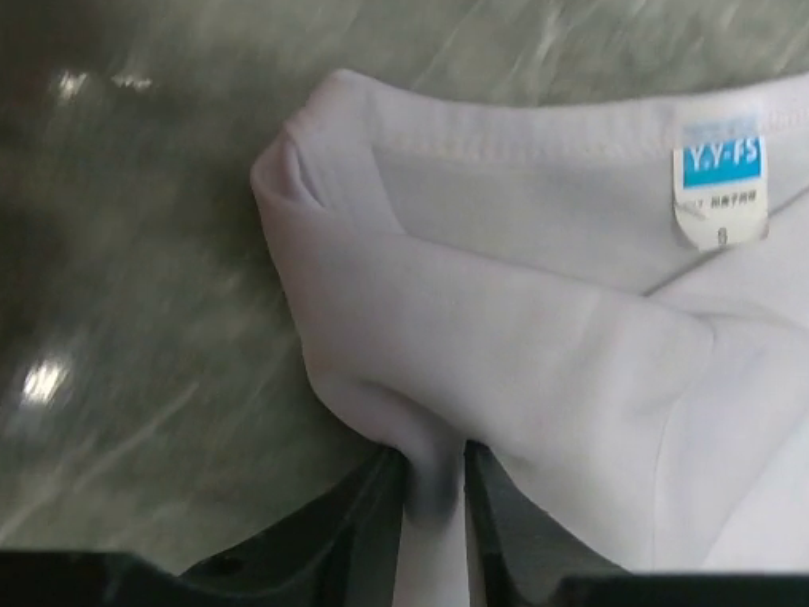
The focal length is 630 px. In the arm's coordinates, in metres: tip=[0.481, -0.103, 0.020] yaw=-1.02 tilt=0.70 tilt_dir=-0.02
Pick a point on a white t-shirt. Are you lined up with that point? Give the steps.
White t-shirt: at (750, 407)
Spot straight below the gripper: (425, 445)
Offset right in the picture ≈ 0.111 m
Offset up in the picture ≈ -0.006 m (measured in the arm's xy plane; from this camera angle, the point appears above the landing spot)
Picture right, in the arm's axes = (cos(yaw), sin(yaw)) = (cos(-1.02), sin(-1.02)) = (0.523, -0.852)
Picture up, in the arm's axes = (-sin(yaw), cos(yaw)) = (0.852, 0.523)
Move = offset right × picture right + offset up × picture up = 0.111 × (0.523, -0.852) + (-0.006) × (0.852, 0.523) = (0.053, -0.098) m
Goal = tip + move = (0.481, -0.103) + (0.053, -0.098) = (0.534, -0.201) m
Length of the move = √(0.053² + (-0.098)²) = 0.111 m
Lined up (within 0.02 m)? 0.111 ≥ 0.02, so no
